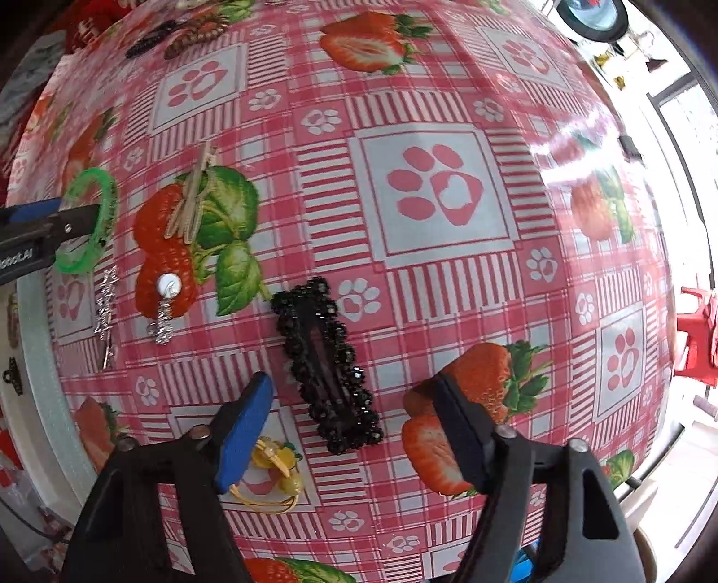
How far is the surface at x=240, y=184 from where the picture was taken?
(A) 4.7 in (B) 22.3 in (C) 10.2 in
A
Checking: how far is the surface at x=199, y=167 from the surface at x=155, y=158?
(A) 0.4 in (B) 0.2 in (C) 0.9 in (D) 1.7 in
D
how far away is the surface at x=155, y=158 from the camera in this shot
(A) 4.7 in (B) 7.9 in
A
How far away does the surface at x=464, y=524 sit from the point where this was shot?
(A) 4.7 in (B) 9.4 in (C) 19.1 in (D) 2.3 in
A
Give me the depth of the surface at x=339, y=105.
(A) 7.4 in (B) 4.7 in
B
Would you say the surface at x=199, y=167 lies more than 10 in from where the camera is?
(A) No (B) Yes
A
